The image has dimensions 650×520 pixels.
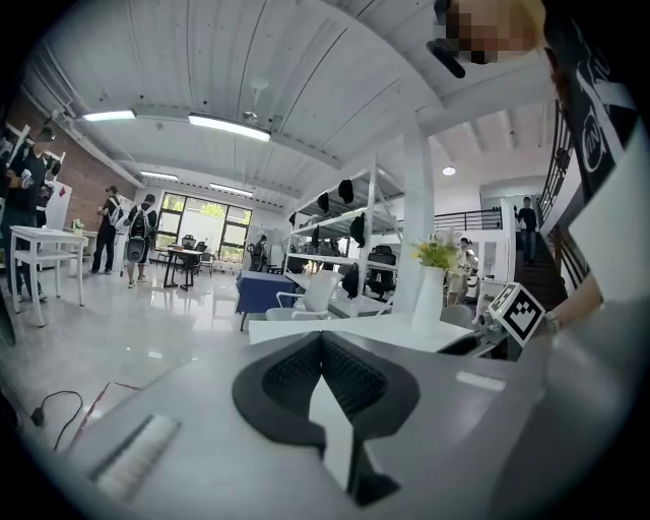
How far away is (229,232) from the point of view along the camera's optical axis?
4.460 m

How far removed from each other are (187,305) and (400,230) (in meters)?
3.121

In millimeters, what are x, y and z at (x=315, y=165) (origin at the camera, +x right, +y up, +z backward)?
(-158, 2011, -2998)

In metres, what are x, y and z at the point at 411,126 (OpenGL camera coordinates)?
(1.064, 1.578, -1.335)

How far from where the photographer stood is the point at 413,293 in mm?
1193

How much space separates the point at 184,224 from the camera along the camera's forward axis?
13.327 ft

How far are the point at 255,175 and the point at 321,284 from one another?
148.30 inches

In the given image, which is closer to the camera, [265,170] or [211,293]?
[211,293]

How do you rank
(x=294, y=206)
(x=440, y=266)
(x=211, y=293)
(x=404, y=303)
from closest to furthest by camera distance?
(x=440, y=266)
(x=404, y=303)
(x=211, y=293)
(x=294, y=206)

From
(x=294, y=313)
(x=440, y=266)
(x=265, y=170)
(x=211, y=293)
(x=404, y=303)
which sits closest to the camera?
(x=440, y=266)

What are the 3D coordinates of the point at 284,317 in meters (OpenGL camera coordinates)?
(-0.349, -0.548, -1.341)

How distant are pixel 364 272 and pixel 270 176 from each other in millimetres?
3790

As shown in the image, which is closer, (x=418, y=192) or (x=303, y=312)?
(x=303, y=312)

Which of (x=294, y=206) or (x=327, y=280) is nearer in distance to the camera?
(x=327, y=280)

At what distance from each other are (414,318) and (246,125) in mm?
2634

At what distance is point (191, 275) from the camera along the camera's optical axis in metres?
2.732

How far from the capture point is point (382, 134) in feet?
5.947

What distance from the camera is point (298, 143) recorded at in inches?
90.17

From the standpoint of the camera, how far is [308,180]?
3.696m

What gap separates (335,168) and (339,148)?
1.249 feet

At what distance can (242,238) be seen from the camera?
4650mm

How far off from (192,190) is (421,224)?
6399 millimetres

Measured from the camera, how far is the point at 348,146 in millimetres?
2295
